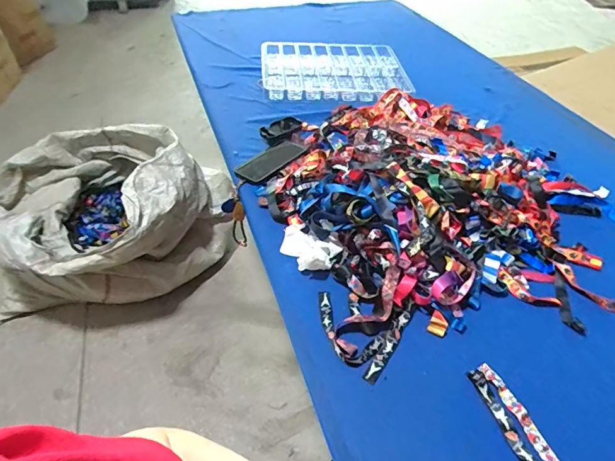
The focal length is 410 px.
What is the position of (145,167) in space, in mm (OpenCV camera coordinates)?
(-524, -205, 1336)

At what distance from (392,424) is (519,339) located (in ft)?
0.87

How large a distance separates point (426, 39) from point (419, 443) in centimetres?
151.0

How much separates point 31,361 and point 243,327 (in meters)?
0.67

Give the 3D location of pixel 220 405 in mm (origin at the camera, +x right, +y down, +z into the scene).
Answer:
(-258, 521, 1229)

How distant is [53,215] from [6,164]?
0.825 feet

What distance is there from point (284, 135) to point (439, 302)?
1.826 ft

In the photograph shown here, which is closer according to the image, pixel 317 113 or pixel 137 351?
pixel 317 113

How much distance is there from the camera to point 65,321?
1438mm

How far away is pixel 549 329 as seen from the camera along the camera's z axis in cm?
66.4

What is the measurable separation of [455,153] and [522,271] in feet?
0.90

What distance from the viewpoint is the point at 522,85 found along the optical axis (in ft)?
4.42

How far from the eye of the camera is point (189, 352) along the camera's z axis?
1.34 metres

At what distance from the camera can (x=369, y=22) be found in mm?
1765

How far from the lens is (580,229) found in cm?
84.6

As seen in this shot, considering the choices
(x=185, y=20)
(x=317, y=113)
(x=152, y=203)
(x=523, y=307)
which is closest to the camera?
(x=523, y=307)

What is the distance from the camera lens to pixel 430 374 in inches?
22.92

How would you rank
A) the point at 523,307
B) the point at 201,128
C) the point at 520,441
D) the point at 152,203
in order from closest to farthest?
1. the point at 520,441
2. the point at 523,307
3. the point at 152,203
4. the point at 201,128

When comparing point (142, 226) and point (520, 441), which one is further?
point (142, 226)

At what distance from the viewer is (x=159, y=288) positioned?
1.45 meters

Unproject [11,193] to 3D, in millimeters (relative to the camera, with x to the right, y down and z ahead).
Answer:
(-1085, -138, 1525)

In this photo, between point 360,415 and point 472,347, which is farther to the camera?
point 472,347

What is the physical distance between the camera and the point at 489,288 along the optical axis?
2.264 feet
